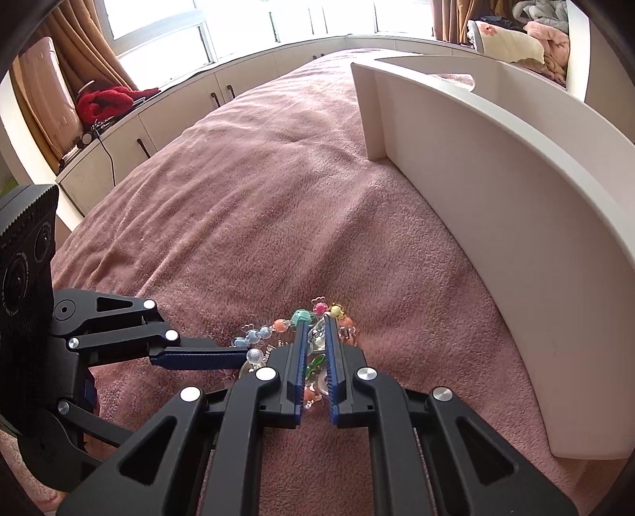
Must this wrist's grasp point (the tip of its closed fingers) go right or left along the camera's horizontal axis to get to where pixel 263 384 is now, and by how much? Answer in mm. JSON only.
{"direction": "left", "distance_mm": 19}

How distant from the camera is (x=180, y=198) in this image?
21.9 centimetres

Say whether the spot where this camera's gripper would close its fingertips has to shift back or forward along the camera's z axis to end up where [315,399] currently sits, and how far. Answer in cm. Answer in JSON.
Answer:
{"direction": "back", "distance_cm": 2.1}

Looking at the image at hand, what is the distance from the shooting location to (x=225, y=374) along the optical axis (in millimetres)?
124

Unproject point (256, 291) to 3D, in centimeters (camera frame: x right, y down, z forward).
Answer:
(-3.8, 1.7, 15.0)

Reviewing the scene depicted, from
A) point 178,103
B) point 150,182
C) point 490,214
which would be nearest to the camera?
point 490,214

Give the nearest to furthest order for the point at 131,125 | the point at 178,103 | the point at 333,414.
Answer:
the point at 333,414, the point at 131,125, the point at 178,103

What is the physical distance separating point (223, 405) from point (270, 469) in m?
0.060

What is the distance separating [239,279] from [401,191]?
0.448ft

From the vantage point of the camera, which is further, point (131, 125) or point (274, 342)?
point (131, 125)

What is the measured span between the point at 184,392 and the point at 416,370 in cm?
10.5

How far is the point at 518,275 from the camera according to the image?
8.4 cm

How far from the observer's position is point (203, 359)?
11.5 cm

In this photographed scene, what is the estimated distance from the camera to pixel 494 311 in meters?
0.114

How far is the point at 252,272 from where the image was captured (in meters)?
0.157

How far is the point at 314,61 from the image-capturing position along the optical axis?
508mm

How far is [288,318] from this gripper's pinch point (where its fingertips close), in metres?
0.020

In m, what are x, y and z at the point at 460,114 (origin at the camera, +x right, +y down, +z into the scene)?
(0.062, -0.065, 0.077)

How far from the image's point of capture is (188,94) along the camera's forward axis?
2.124ft

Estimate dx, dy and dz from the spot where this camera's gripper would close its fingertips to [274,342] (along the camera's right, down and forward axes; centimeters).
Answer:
(-2.5, 0.7, 0.0)

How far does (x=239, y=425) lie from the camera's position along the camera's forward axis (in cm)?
5.6

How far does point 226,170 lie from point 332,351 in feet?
0.696

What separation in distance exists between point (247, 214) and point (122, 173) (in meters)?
0.779

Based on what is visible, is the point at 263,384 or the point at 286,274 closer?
the point at 263,384

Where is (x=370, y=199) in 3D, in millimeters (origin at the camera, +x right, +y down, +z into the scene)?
(40, -48, 173)

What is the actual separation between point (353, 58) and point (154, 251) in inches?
23.67
